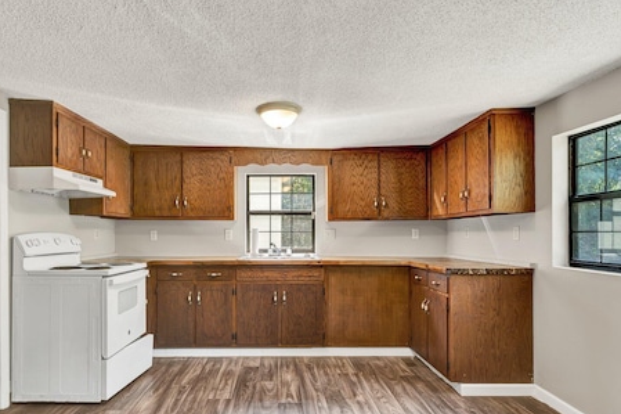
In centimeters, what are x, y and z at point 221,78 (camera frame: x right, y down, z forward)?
(-54, -77, 256)

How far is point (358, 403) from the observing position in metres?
2.95

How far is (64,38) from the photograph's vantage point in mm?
1998

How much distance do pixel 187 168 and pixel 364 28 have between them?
114 inches

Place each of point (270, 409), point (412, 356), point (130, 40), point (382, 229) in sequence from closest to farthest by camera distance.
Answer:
1. point (130, 40)
2. point (270, 409)
3. point (412, 356)
4. point (382, 229)

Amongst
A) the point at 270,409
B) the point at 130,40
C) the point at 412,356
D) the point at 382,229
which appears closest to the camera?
the point at 130,40

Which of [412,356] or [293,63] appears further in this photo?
[412,356]

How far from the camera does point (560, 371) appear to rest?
116 inches

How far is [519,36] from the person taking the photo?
213cm

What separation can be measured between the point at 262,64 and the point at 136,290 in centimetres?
224

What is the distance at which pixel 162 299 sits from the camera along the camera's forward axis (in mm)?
4021

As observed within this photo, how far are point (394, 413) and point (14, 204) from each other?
3.04 meters

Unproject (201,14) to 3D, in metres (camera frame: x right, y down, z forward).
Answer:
(-0.48, -0.83, 1.84)

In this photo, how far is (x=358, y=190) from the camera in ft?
14.9

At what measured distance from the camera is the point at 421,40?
2142 millimetres

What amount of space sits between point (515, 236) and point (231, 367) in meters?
2.67

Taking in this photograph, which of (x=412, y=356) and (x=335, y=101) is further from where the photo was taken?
(x=412, y=356)

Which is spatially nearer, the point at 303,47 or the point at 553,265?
the point at 303,47

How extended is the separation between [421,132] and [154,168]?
8.87 ft

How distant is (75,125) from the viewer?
322 centimetres

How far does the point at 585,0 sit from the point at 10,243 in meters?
3.51

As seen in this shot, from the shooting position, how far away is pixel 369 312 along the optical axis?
418 centimetres

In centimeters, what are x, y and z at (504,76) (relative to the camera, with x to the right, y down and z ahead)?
(114, -77, 265)
